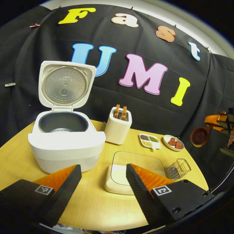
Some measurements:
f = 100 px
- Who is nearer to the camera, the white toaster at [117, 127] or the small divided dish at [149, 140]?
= white toaster
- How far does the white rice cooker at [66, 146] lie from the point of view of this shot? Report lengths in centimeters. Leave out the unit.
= 23.5
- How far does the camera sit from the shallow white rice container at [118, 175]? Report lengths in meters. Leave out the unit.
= 0.351
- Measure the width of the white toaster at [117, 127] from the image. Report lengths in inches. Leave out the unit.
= 5.0
